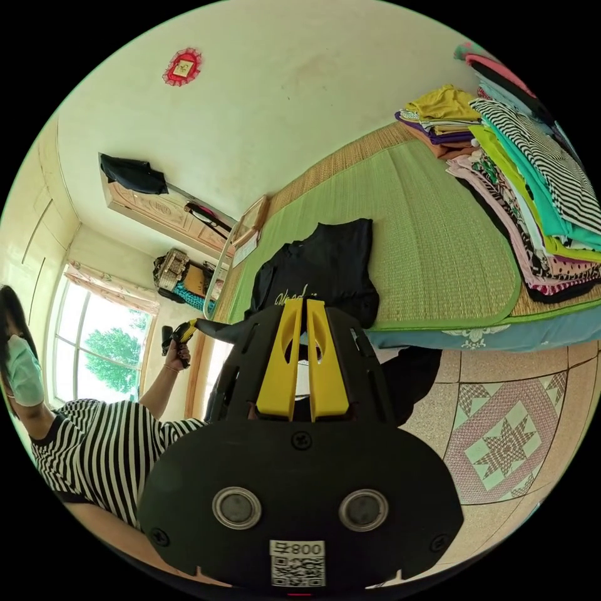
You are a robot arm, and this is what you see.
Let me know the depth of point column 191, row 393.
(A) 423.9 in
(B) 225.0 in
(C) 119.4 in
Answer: C
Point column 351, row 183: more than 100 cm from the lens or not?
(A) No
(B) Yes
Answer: A
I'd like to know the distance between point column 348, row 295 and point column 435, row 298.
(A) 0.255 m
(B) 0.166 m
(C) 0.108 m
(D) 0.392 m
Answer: A
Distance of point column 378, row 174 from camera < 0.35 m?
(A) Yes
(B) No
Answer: B
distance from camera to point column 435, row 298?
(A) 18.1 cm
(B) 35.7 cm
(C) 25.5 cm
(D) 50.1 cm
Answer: B
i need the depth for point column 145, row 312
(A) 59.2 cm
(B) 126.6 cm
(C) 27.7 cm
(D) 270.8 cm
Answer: D
